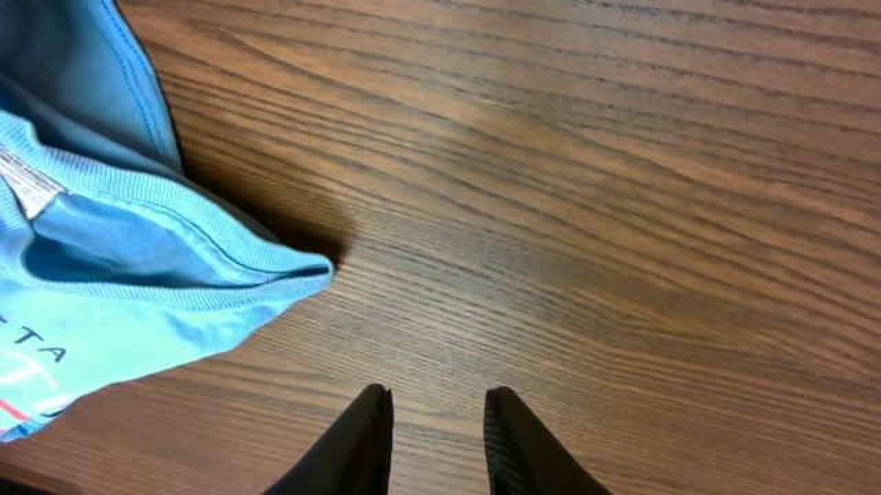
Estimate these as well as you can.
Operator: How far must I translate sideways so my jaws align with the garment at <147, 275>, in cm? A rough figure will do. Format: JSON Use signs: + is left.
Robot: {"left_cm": 13}
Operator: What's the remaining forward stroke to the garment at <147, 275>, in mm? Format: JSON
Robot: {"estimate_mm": 104}
